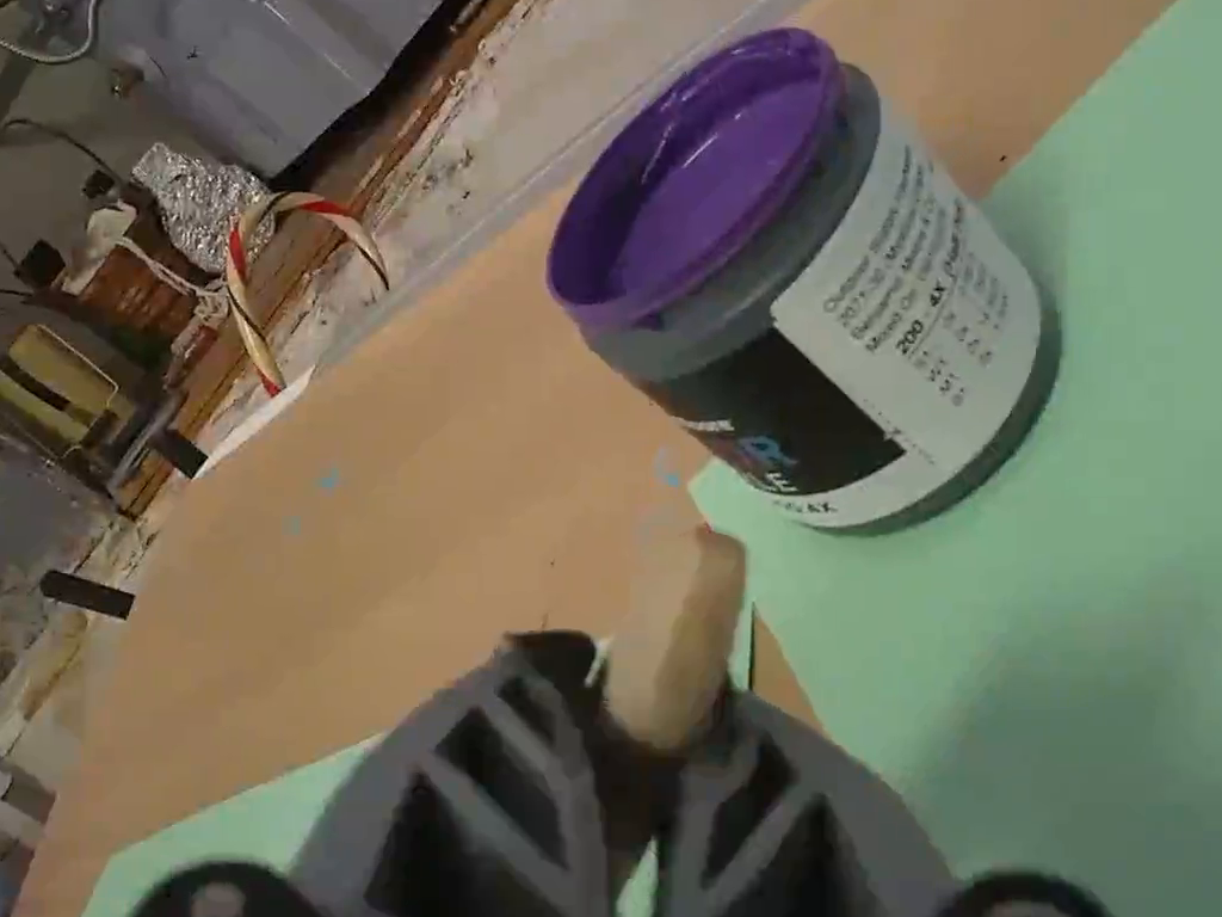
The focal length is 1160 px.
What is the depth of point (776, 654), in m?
0.231
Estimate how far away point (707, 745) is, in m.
0.104
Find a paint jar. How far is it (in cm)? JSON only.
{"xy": [763, 254], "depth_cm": 18.9}
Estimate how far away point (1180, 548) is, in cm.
18.2
